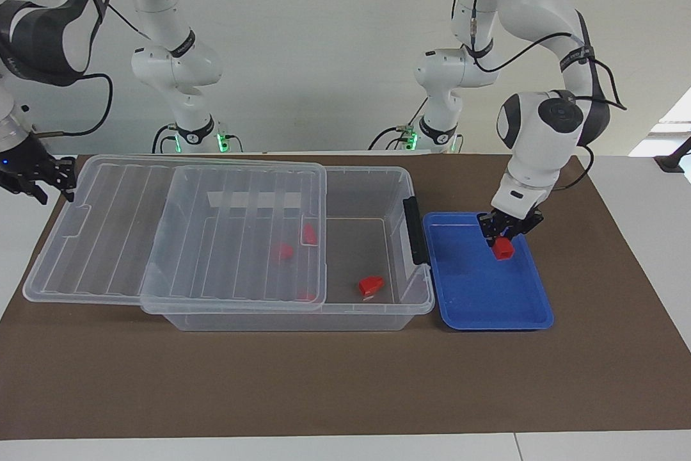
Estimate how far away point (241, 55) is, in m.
1.625
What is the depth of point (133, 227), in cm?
85.1
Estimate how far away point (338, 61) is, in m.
1.667
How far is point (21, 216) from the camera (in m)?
1.082
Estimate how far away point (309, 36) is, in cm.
157.0
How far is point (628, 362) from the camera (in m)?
0.886
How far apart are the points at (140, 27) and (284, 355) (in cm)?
88.4
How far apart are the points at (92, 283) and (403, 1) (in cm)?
142.1
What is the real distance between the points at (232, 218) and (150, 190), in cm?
21.1
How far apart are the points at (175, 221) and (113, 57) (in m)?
1.130
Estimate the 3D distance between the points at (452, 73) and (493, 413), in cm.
87.8
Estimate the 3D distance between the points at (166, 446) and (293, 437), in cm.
25.0
